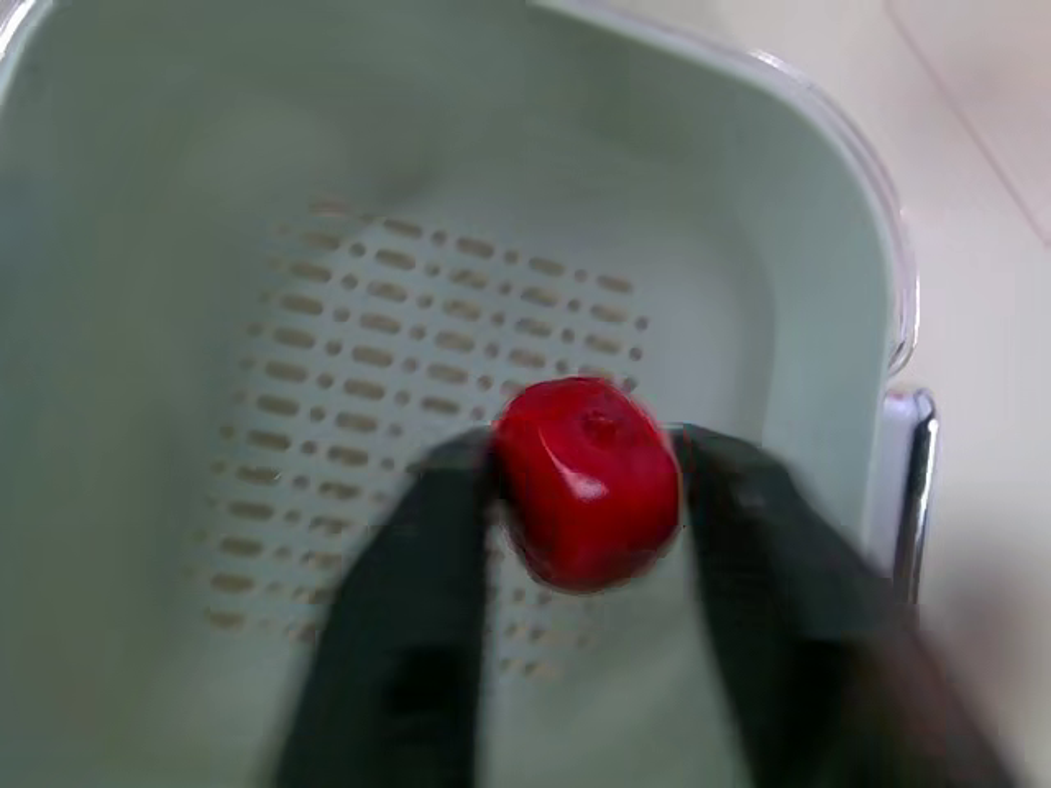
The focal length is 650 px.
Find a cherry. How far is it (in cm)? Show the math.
Pixel: (588, 481)
Opposite edges: (567, 378), (614, 584)
Size in pixels = √((614 − 567)² + (584 − 378)²) = 211 px
Real size ≈ 2.9 cm
Distance from the camera = focal length × real size / size in pixels = 650 × 2.9 / 211 = 8.9 cm
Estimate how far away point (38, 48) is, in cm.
8.8
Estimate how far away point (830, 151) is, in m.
0.127
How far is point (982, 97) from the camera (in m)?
0.209
